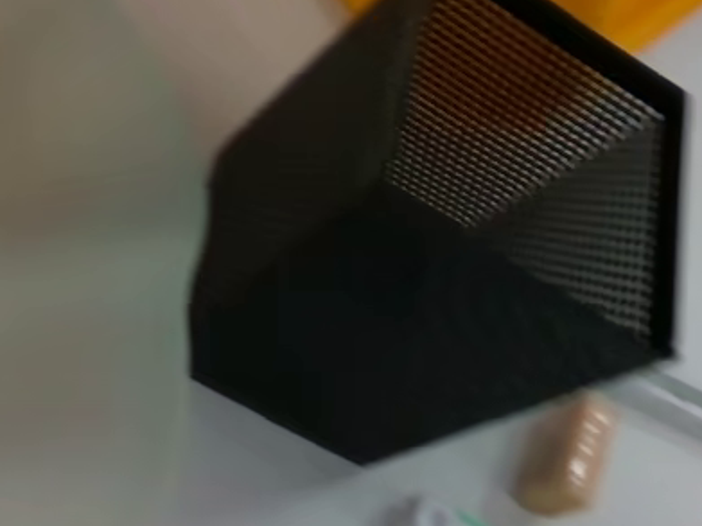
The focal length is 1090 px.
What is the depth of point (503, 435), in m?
0.331
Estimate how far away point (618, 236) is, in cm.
24.9
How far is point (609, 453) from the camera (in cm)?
34.8
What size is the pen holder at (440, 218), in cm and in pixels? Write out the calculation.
Real size ≈ 12.8 cm
Opposite edges: (316, 445), (596, 35)
Size in the image = √((596 − 316)² + (445 − 35)²) = 496 px
